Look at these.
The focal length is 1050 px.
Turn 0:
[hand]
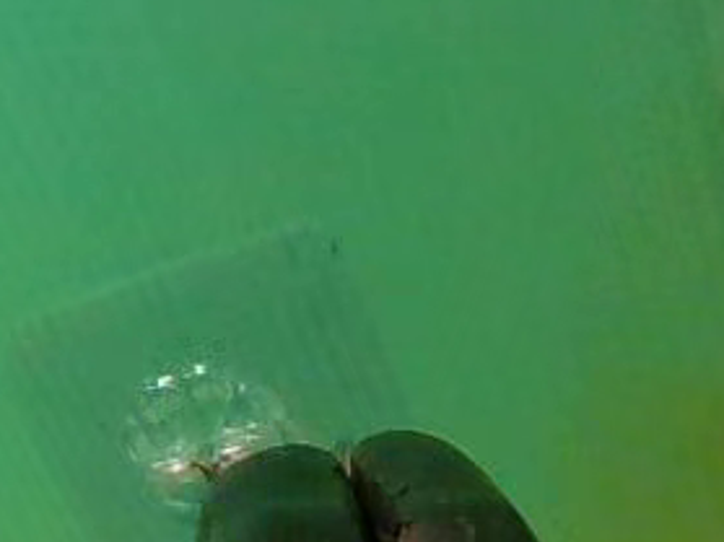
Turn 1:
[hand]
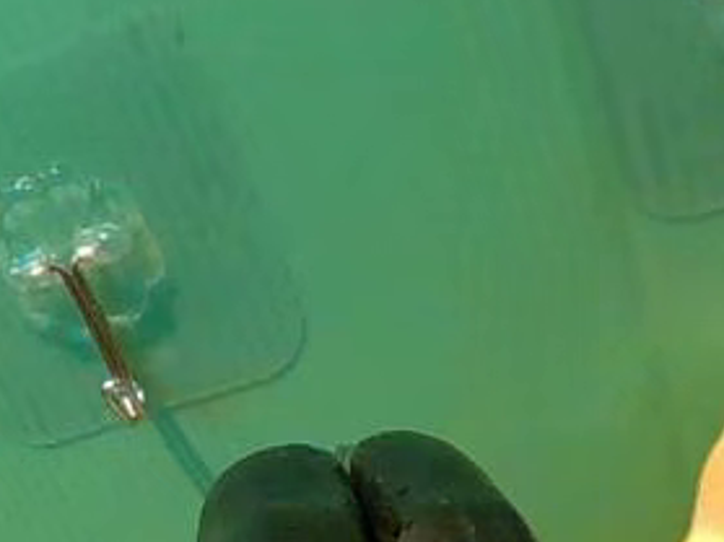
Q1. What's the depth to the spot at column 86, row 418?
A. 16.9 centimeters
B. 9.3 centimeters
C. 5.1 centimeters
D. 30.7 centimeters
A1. A.

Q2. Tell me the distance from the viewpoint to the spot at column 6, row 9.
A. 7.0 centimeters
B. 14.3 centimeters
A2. B.

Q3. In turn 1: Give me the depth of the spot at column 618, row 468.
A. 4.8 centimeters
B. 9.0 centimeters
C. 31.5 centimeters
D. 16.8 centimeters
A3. D.

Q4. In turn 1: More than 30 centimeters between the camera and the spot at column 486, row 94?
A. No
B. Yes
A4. A.

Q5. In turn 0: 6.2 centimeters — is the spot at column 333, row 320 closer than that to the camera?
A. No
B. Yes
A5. A.

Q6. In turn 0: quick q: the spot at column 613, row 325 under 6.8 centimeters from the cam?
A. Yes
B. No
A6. B.

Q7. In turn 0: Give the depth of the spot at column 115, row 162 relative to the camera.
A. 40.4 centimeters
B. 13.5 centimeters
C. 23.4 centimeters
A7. B.

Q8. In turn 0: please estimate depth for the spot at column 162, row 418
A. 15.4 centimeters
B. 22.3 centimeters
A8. A.

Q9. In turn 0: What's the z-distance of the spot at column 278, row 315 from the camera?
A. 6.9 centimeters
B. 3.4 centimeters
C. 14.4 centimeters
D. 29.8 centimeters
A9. C.

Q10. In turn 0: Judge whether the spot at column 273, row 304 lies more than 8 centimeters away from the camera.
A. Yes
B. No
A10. A.

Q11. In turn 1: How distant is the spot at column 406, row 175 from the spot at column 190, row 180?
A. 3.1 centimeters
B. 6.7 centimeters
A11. A.

